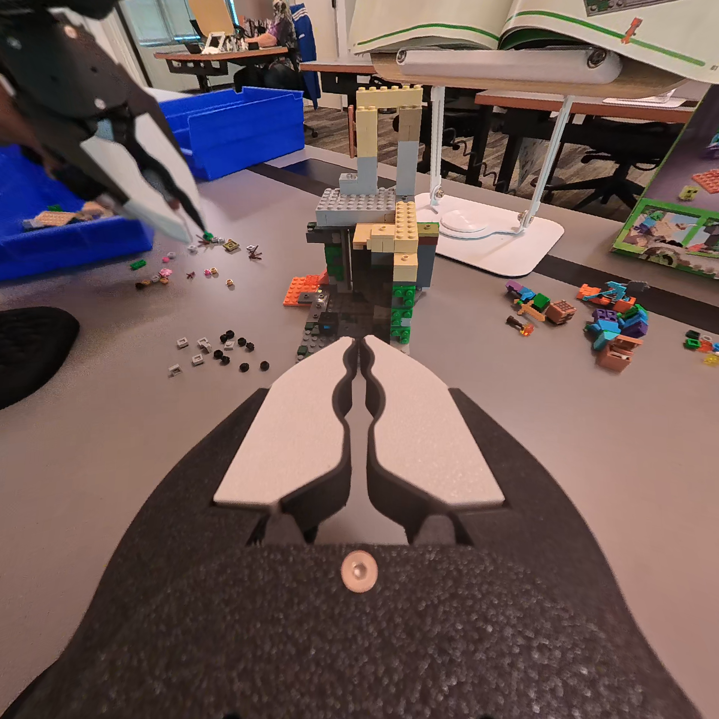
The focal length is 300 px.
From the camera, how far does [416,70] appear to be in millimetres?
321

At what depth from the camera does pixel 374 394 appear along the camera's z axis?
0.10 meters

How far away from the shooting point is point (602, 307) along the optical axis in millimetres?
296

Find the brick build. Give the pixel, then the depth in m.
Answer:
(373, 249), 0.213 m

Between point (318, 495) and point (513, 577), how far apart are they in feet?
0.13

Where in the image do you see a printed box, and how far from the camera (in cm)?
(669, 233), 32.0 cm

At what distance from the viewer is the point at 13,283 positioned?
0.37 meters

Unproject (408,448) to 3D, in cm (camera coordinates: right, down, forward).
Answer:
(1.2, 2.2, 7.6)

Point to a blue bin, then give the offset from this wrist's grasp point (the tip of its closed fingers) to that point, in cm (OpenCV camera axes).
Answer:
(58,241), offset (-35.5, -13.1, 21.2)

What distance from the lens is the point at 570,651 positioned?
0.136ft

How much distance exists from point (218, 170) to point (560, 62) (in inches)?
22.83

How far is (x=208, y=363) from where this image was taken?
0.27 metres

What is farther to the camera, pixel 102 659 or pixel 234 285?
pixel 234 285

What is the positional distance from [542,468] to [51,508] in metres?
0.27

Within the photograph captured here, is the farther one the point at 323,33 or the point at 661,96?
the point at 323,33

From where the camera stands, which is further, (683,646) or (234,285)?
(234,285)

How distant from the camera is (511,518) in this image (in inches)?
2.40

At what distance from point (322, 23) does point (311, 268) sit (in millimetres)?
5671

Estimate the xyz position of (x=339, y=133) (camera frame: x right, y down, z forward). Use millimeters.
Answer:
(-246, -2722, 3639)

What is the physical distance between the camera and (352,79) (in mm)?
1839
